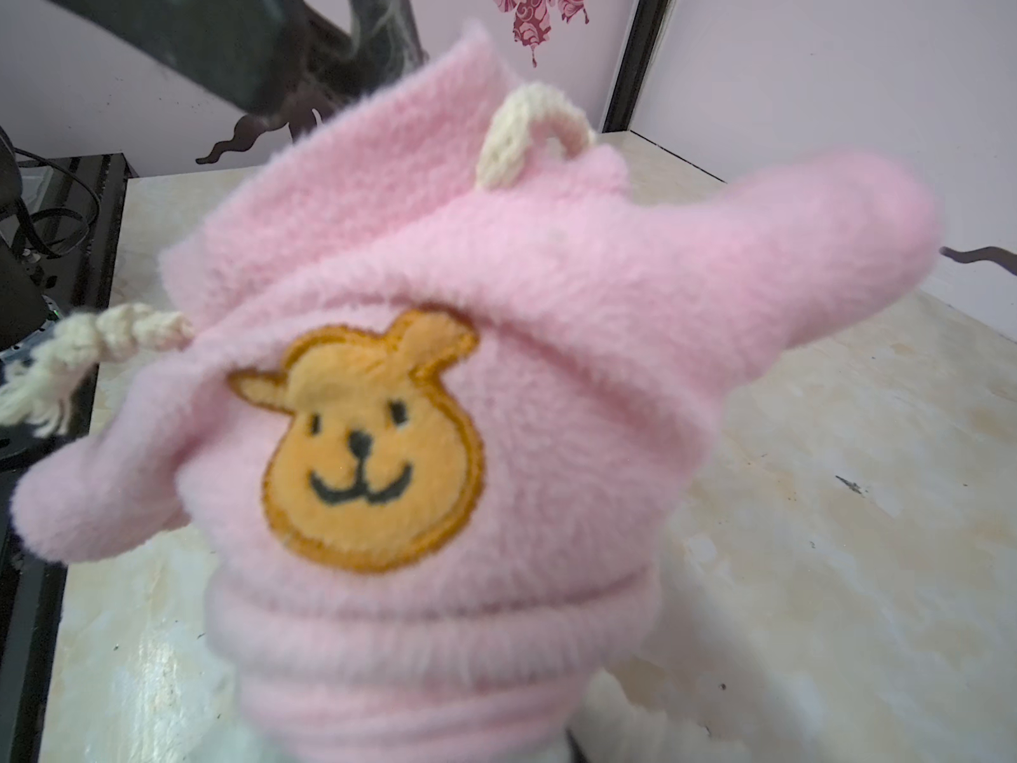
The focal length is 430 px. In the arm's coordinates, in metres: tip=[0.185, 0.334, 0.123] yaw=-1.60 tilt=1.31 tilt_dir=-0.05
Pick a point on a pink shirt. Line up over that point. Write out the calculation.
Pink shirt: pixel (452, 331)
Going straight down, the gripper lands at: (444, 606)
Offset right in the image: about -0.004 m
Offset up in the image: about 0.006 m
Image right, in the arm's axes = (cos(yaw), sin(yaw)) = (cos(-1.60), sin(-1.60)) = (-0.029, -1.000)
Image up, in the arm's axes = (-sin(yaw), cos(yaw)) = (1.000, -0.029)
Move = offset right * image right + offset up * image up = -0.004 * (-0.029, -1.000) + 0.006 * (1.000, -0.029) = (0.006, 0.004) m
Target = tip + move = (0.185, 0.334) + (0.006, 0.004) = (0.191, 0.338) m
Length of the move = sqrt(0.006^2 + 0.004^2) = 0.007 m
Lined up before the move (within 0.02 m)? 0.007 < 0.02, so yes
